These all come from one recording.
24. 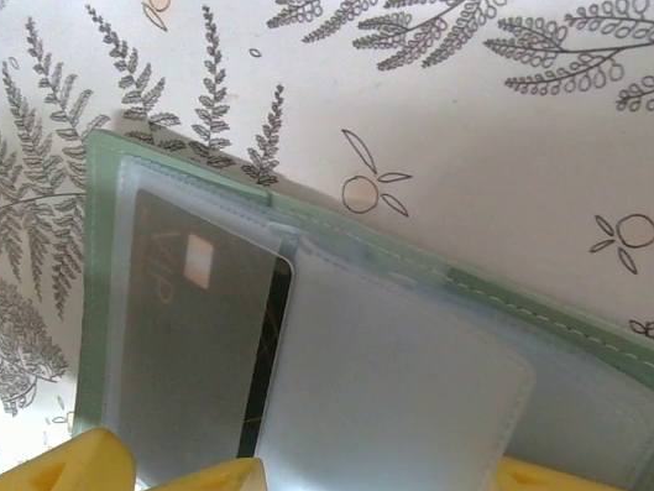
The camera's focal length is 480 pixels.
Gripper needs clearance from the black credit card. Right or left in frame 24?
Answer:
Right
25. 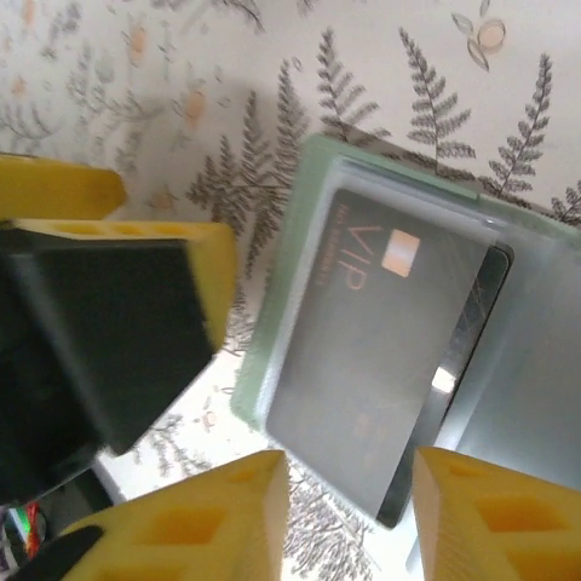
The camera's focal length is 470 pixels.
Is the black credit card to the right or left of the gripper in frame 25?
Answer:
Right
